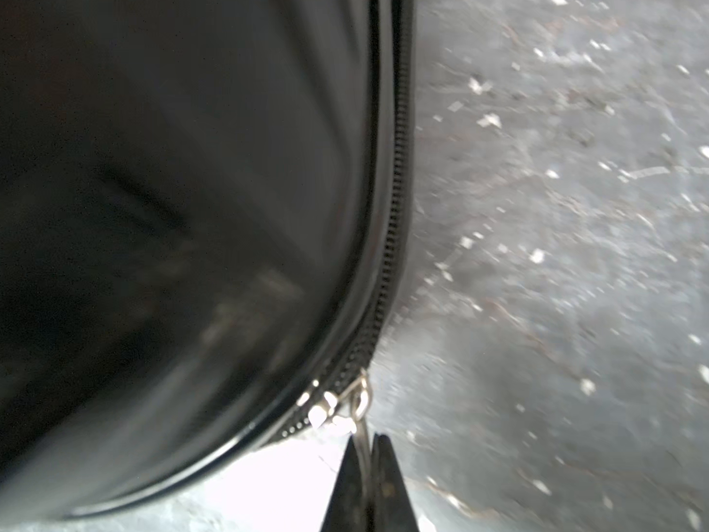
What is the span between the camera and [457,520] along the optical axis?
14.7 cm

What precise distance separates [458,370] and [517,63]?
0.570 ft

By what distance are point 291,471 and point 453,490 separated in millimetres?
80

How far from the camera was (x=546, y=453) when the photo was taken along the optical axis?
0.476 feet

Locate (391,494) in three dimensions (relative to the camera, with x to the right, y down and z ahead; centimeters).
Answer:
(0.8, 4.5, 6.9)

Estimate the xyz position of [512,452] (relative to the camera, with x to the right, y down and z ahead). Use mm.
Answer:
(74, 81, 148)

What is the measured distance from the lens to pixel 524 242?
0.167m

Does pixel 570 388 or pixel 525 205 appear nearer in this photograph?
pixel 570 388

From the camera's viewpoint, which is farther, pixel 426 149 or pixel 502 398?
pixel 426 149

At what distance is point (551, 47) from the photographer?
189 millimetres

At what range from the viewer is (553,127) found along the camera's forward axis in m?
0.178

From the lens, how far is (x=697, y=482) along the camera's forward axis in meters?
0.130

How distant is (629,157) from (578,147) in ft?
0.085

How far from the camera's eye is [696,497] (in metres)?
0.129

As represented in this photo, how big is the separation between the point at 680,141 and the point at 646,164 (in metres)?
0.022

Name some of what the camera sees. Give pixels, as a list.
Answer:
- zippers [393,212]

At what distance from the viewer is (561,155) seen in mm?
173

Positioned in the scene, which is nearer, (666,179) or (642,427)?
(642,427)
